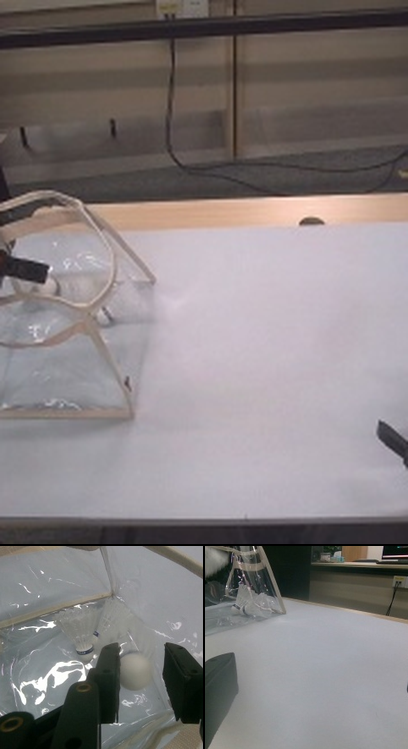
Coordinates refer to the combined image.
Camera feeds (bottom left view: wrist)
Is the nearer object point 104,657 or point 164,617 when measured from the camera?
point 104,657

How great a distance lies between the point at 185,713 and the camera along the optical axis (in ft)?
0.244

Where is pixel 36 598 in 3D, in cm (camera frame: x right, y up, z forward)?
(-10.6, 8.2, 31.9)

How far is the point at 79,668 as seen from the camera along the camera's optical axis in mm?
300

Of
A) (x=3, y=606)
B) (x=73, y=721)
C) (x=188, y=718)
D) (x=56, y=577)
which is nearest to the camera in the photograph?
(x=73, y=721)

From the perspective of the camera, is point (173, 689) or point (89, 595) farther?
point (89, 595)

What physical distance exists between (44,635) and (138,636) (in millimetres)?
160

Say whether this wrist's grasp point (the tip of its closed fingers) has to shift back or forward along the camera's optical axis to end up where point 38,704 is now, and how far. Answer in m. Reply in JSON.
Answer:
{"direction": "forward", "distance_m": 0.166}

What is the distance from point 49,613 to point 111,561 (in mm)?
164

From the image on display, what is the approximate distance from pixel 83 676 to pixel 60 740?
0.250 metres

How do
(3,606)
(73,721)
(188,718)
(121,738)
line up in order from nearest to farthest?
1. (73,721)
2. (188,718)
3. (121,738)
4. (3,606)

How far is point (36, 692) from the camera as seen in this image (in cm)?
28.2

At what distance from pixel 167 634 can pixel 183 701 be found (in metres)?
0.289

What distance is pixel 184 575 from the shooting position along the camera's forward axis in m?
0.394

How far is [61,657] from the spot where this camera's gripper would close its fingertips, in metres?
0.208

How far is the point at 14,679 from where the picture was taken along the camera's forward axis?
0.926 feet

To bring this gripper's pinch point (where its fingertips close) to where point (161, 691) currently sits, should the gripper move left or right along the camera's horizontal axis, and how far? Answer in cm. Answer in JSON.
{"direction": "right", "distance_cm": 8.0}

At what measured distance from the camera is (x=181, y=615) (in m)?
0.361

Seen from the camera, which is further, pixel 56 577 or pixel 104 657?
pixel 56 577

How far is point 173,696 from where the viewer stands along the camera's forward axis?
0.084 m

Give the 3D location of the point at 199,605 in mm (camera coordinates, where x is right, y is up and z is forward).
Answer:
(213, 92, 377)

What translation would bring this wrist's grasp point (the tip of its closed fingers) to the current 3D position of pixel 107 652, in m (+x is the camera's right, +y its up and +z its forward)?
(-0.020, 0.005, -0.015)

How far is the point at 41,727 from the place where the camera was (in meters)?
0.065

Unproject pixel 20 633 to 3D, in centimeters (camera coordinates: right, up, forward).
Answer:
(-12.3, 2.2, 30.0)

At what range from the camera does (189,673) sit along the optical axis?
0.070 metres

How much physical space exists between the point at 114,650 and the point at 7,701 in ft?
0.769

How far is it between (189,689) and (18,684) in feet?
0.867
